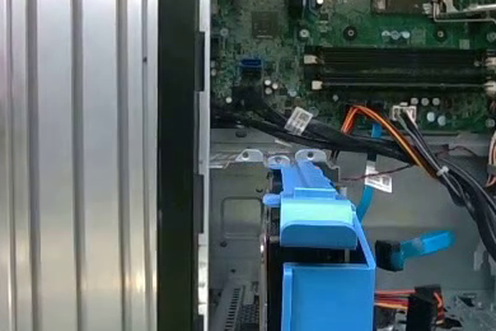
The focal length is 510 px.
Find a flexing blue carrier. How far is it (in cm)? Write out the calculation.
Position in the image: (327, 325)
Edge pixels: (282, 276), (374, 268)
Size in pixels = sqrt((374 - 282)**2 + (276 - 268)**2) = 92 px
Actual size ~ 2.1 cm
Depth = focal length * actual size / size in pixels = 510 * 2.1 / 92 = 11.6 cm
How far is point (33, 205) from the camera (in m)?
0.445
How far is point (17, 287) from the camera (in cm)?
44.3
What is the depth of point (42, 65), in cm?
44.0
